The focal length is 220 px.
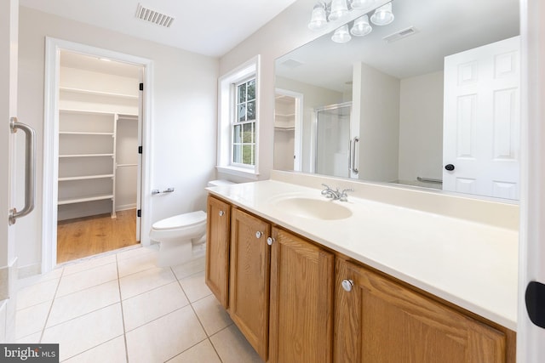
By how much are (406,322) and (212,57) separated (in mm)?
3185

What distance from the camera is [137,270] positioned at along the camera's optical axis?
2.05 meters

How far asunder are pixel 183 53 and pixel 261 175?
177cm

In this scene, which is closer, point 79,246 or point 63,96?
point 79,246

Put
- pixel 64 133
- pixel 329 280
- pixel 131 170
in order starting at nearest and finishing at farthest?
pixel 329 280
pixel 64 133
pixel 131 170

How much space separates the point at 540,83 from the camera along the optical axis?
0.28 m

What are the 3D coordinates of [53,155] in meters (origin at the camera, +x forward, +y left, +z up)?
(2.01, 1.98, 0.24)

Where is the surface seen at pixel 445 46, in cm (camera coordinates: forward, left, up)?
(101, -78, 61)

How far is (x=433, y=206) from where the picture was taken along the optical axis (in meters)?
1.04

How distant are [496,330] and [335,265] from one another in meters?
0.38

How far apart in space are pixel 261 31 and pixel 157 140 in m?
1.60

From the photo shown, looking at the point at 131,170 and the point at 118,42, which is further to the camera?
the point at 131,170

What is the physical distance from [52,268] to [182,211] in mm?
1234

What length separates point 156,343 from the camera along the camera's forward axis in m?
1.28

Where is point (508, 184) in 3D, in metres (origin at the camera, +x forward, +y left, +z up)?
(0.87, -0.92, -0.01)

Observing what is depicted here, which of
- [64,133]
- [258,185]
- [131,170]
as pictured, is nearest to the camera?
[258,185]

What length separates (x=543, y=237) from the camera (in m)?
0.29

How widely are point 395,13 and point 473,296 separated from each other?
1.37 meters

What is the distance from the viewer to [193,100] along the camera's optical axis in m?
2.74

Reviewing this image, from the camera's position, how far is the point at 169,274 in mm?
2014

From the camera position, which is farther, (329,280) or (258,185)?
(258,185)

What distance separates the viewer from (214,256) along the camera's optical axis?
1.50 meters

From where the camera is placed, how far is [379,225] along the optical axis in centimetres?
88
